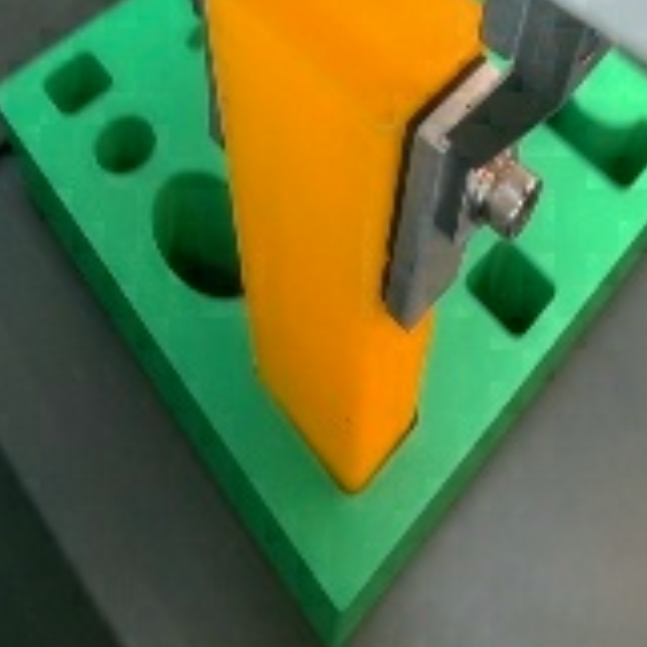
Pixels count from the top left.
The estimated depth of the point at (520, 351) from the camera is 236 millimetres.
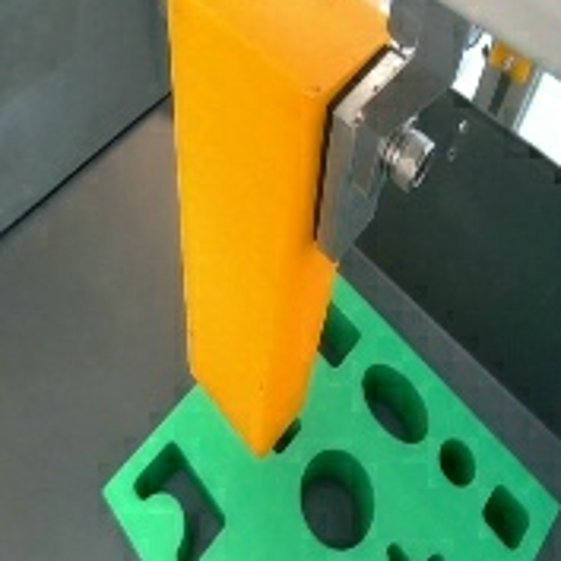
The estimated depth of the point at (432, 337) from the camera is 475 millimetres.
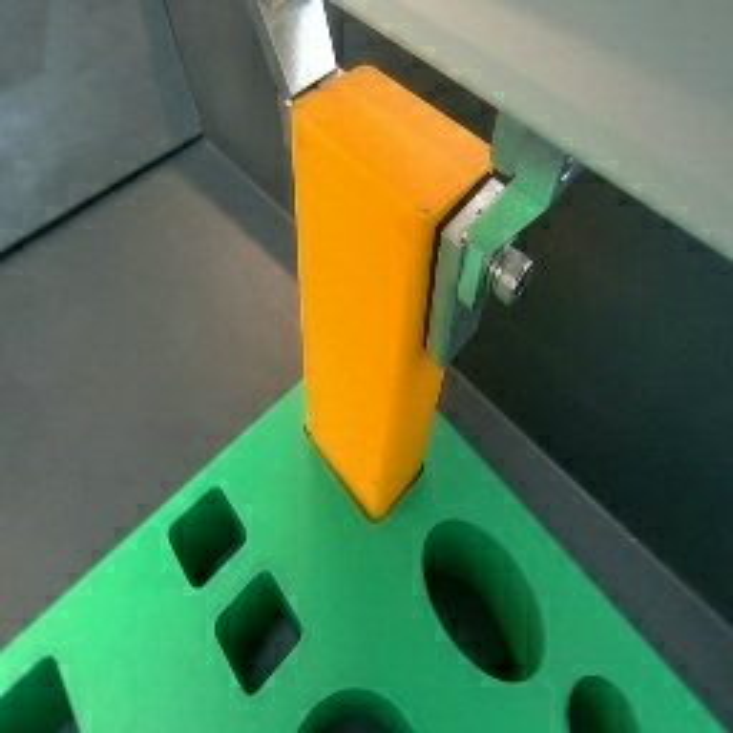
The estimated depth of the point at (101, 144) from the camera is 381 millimetres.
